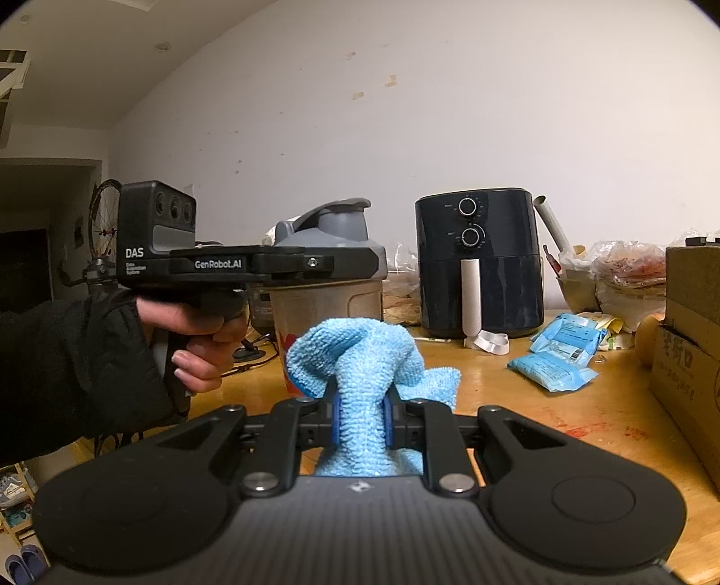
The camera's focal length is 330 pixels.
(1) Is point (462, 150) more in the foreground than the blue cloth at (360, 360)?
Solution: No.
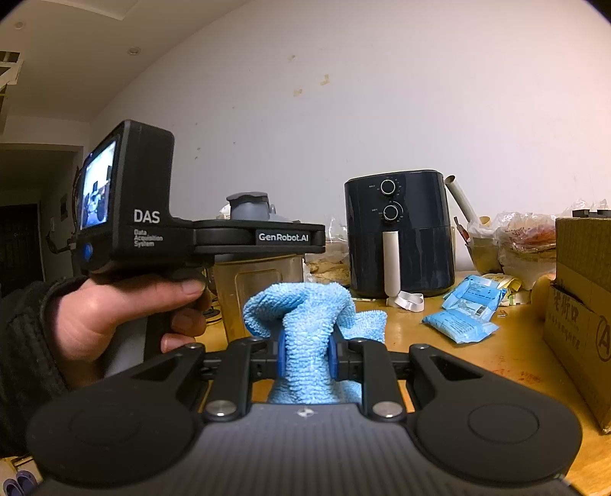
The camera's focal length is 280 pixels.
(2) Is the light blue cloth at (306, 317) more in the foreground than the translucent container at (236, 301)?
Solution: Yes.
